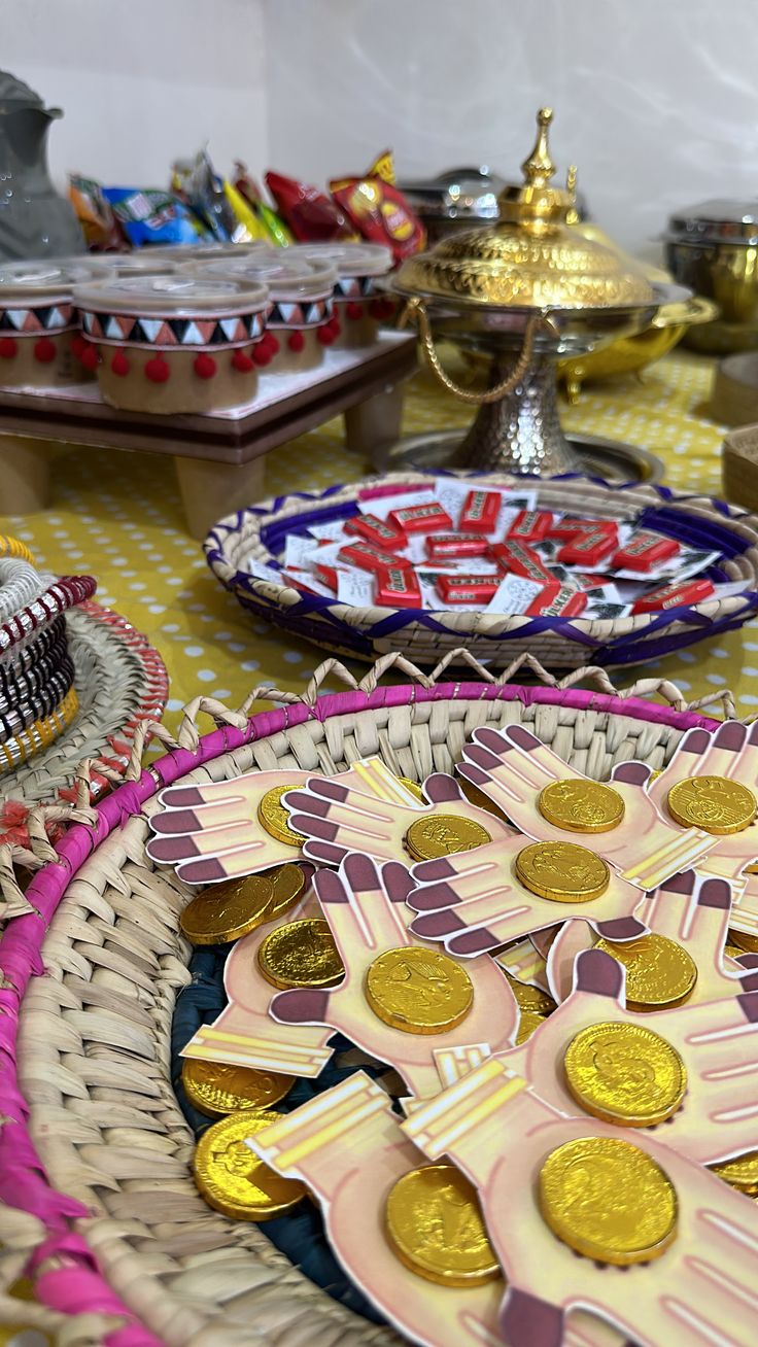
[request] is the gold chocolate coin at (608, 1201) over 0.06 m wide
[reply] no
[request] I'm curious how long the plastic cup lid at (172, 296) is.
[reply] 0.105 m
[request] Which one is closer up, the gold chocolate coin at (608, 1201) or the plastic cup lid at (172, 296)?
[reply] the gold chocolate coin
